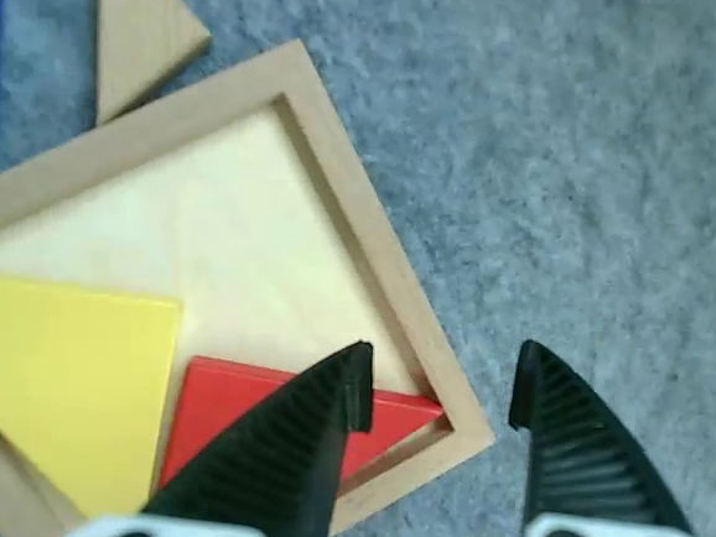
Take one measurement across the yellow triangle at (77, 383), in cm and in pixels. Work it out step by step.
True size ≈ 4.9 cm
Edges: (62, 491), (91, 291)
Size in the image = √((91 - 62)² + (491 - 291)²) = 202 px
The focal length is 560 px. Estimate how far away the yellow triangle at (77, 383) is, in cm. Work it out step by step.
Distance = focal length × true size / size in the image = 560 × 4.9 / 202 = 13.6 cm
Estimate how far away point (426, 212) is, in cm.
15.6
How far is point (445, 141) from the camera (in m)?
0.15
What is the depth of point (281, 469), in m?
0.09
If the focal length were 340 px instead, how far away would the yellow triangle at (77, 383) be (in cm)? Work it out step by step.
Distance = focal length × true size / size in the image = 340 × 4.9 / 202 = 8.2 cm
